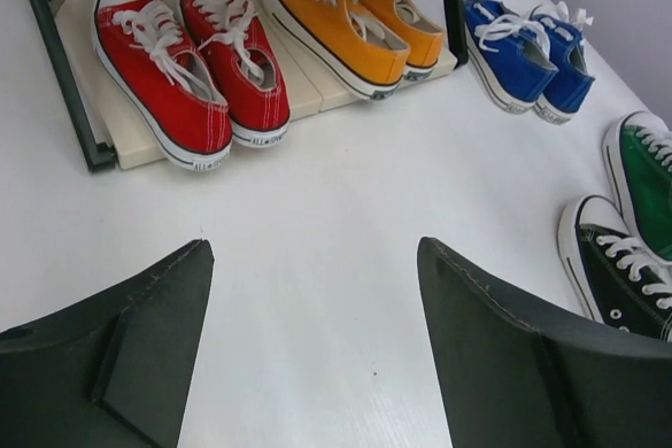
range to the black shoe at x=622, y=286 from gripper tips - 0.435 m
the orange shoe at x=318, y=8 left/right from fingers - 0.005 m to the right
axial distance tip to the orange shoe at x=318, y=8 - 0.418 m
